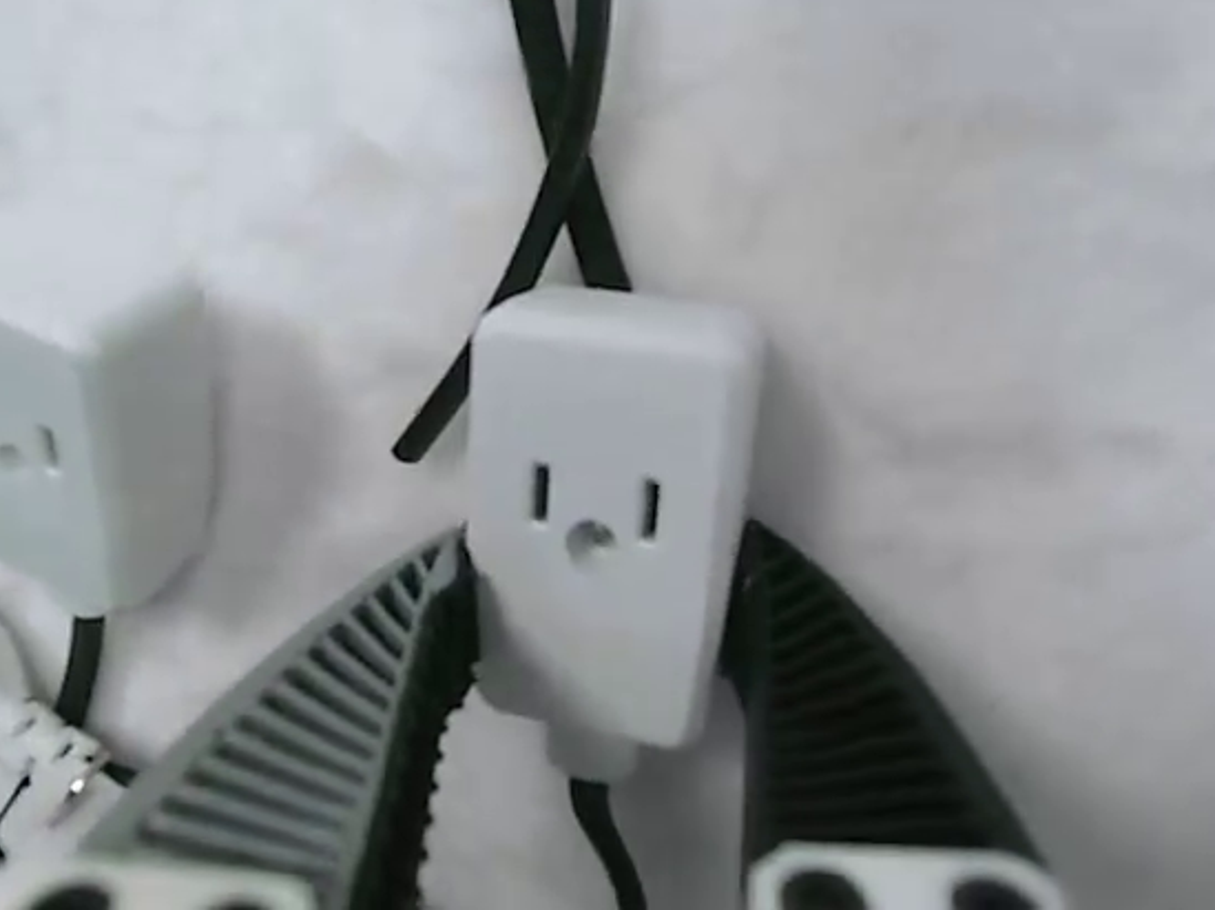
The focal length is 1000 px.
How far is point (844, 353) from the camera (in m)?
0.12
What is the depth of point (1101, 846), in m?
0.12
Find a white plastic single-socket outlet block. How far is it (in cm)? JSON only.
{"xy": [614, 401], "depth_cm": 9.9}
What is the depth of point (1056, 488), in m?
0.12
